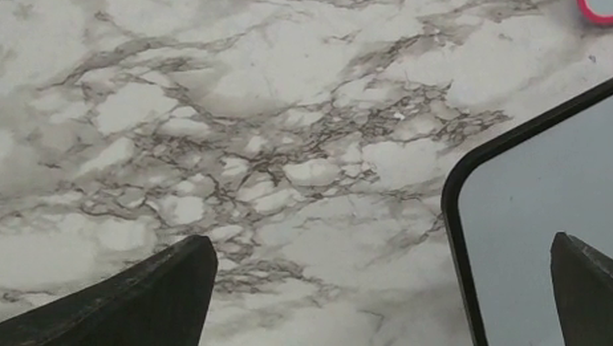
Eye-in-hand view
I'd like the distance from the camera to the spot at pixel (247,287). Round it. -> Roughly 39 centimetres.
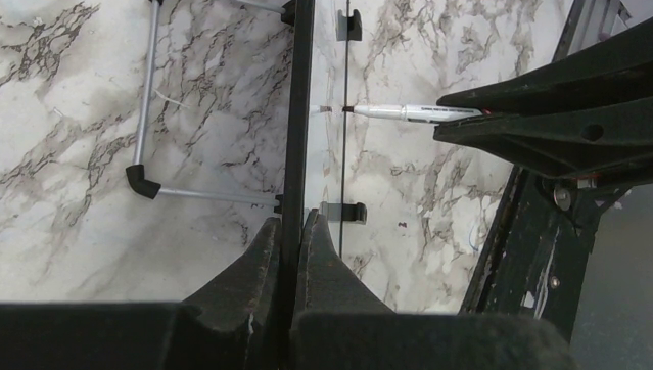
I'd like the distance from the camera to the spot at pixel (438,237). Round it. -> Roughly 41 centimetres.
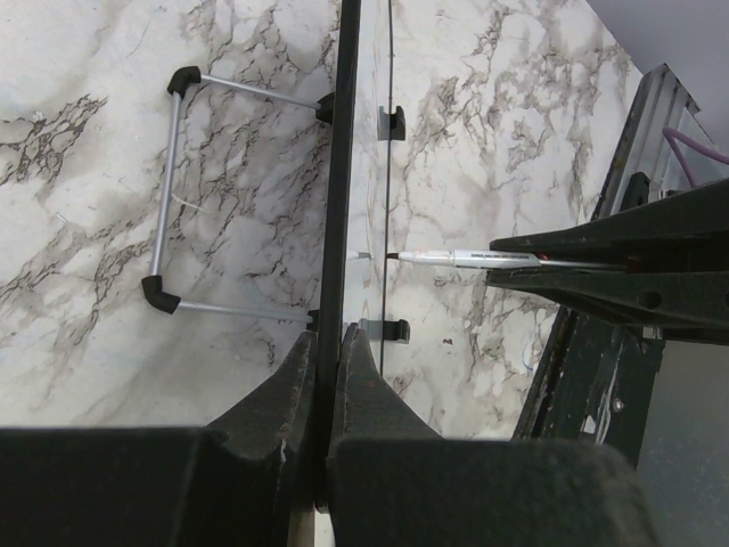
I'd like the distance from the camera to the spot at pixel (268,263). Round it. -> Roughly 32 centimetres.
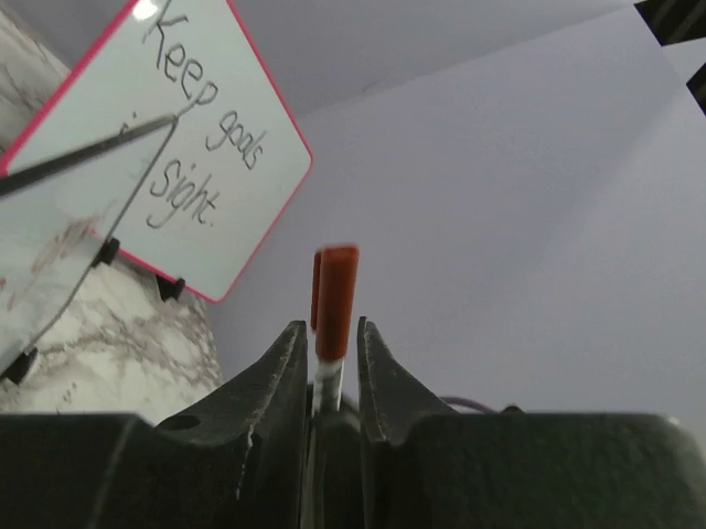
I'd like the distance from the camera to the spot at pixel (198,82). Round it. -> Roughly 54 centimetres.
